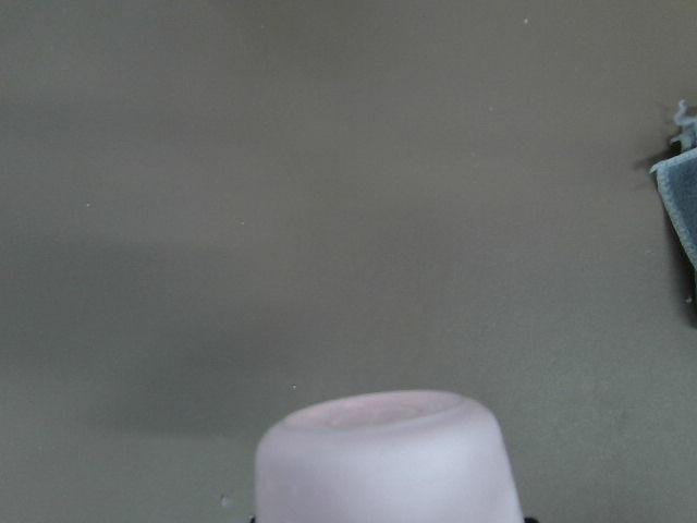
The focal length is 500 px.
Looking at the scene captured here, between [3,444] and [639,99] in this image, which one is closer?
[3,444]

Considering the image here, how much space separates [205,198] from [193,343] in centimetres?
8.3

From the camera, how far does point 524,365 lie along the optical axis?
29.1 centimetres

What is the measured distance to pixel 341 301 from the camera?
29.1cm

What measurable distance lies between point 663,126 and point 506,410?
19.4 cm

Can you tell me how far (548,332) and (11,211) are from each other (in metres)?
0.32

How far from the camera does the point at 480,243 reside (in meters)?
0.29

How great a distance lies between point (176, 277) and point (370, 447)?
18.9 centimetres

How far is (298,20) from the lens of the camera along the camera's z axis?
300 millimetres

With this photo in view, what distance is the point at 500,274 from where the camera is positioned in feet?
0.96

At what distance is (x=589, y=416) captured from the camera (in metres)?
0.29

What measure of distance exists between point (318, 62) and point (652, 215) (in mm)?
218

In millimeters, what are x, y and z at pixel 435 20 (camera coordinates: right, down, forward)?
(51, -144, 302)

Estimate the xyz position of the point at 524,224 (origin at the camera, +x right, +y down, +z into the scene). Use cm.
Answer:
(10.3, -2.1, 29.6)

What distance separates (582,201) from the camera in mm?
298

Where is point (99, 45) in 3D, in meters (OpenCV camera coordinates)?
(-0.147, -0.126, 0.296)

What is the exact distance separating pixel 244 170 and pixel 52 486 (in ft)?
0.68

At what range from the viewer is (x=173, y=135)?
0.29m

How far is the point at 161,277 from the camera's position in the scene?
289mm
